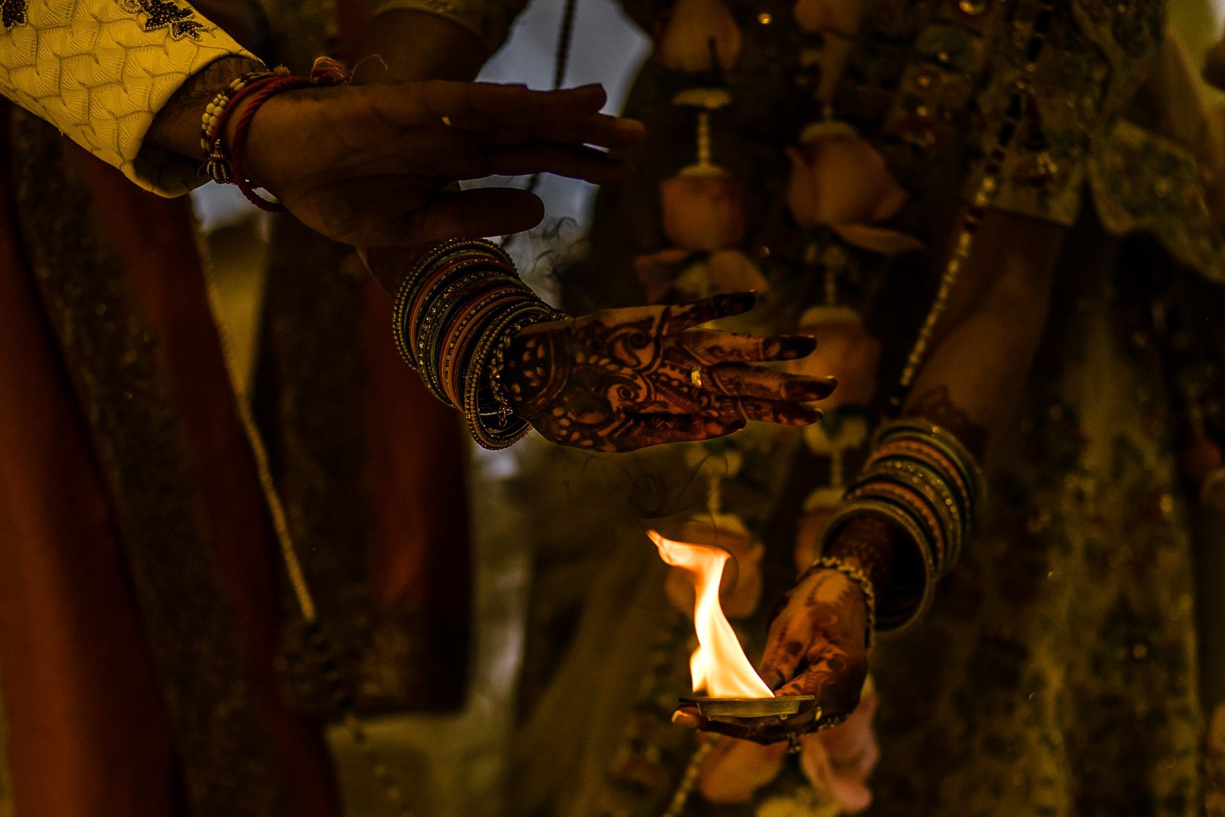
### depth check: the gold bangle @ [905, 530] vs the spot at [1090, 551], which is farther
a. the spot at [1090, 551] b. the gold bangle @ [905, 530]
a

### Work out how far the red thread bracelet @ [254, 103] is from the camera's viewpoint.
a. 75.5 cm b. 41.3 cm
a

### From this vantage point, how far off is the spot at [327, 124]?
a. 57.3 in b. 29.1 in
b

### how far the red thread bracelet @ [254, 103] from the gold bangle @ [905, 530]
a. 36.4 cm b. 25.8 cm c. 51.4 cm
a

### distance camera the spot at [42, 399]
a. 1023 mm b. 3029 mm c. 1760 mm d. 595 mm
a

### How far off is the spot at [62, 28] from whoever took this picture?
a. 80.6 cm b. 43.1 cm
a

